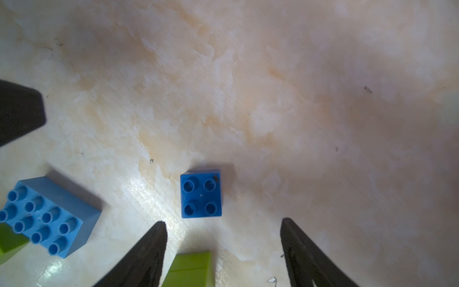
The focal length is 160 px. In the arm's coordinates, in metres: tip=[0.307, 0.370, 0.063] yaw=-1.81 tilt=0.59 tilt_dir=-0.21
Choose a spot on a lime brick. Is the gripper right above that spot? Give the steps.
Lime brick: pixel (190, 267)
Where the gripper would land: (225, 206)
Error right in the picture ≈ -0.026 m
Error up in the picture ≈ -0.039 m
Picture right, in the arm's axes = (cos(yaw), sin(yaw)) = (cos(-1.81), sin(-1.81)) = (-0.237, -0.972)
Picture up, in the arm's axes = (-sin(yaw), cos(yaw)) = (0.972, -0.237)
Move = error right × picture right + error up × picture up = -0.026 × (-0.237, -0.972) + (-0.039) × (0.972, -0.237) = (-0.032, 0.035) m
New position = tip + move = (0.307, 0.370) + (-0.032, 0.035) = (0.275, 0.405) m
Distance to move = √((-0.032)² + 0.035²) = 0.047 m
Lined up (within 0.02 m)? 0.047 ≥ 0.02, so no
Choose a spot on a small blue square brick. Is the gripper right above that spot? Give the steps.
Small blue square brick: pixel (201, 194)
Where the gripper would land: (225, 206)
Error right in the picture ≈ -0.020 m
Error up in the picture ≈ 0.014 m
Picture right, in the arm's axes = (cos(yaw), sin(yaw)) = (cos(-1.81), sin(-1.81)) = (-0.237, -0.972)
Picture up, in the arm's axes = (-sin(yaw), cos(yaw)) = (0.972, -0.237)
Move = error right × picture right + error up × picture up = -0.020 × (-0.237, -0.972) + 0.014 × (0.972, -0.237) = (0.018, 0.016) m
New position = tip + move = (0.307, 0.370) + (0.018, 0.016) = (0.325, 0.386) m
Distance to move = √(0.018² + 0.016²) = 0.024 m
Lined up (within 0.02 m)? 0.024 ≥ 0.02, so no
